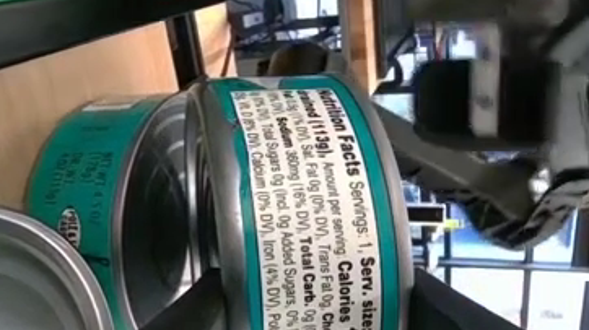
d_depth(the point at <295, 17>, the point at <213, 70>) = 197.8 cm
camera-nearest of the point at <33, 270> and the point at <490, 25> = The point at <33, 270>
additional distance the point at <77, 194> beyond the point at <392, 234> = 3.9 cm
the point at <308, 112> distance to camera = 10.5 cm
